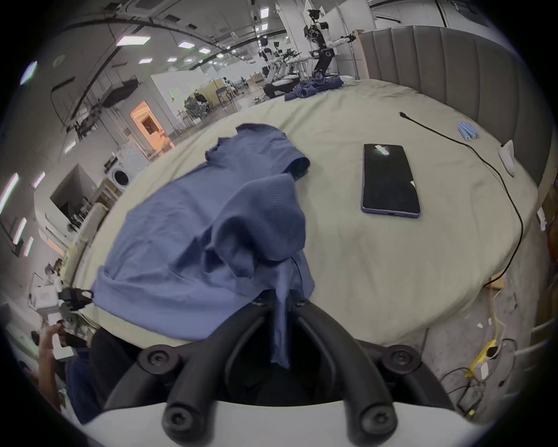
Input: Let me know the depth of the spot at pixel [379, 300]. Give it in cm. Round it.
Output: Roughly 11 centimeters.
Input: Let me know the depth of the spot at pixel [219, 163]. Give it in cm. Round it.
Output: Roughly 35 centimeters.
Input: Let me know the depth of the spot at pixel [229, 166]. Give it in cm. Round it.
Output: Roughly 33 centimeters.
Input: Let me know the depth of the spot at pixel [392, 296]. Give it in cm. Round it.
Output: Roughly 11 centimeters.
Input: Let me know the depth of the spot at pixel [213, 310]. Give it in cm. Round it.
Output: Roughly 13 centimeters.
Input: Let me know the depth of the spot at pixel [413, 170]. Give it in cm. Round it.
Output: Roughly 18 centimeters.
